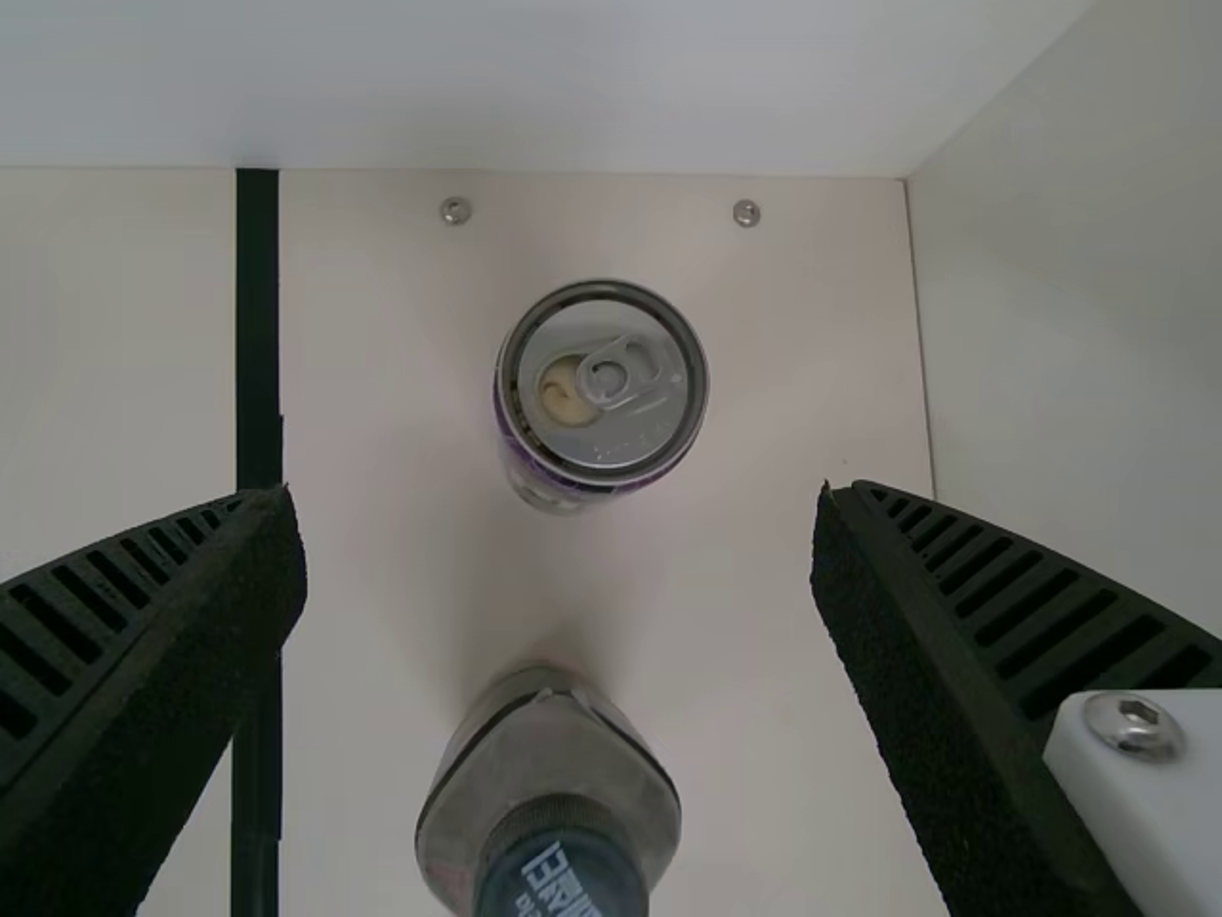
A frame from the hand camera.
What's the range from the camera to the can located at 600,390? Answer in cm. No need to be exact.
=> About 19 cm.
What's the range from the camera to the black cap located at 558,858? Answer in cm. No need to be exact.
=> About 16 cm.
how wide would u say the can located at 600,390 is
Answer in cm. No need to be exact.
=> About 6 cm.
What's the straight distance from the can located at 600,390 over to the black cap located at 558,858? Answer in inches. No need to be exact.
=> About 4 in.
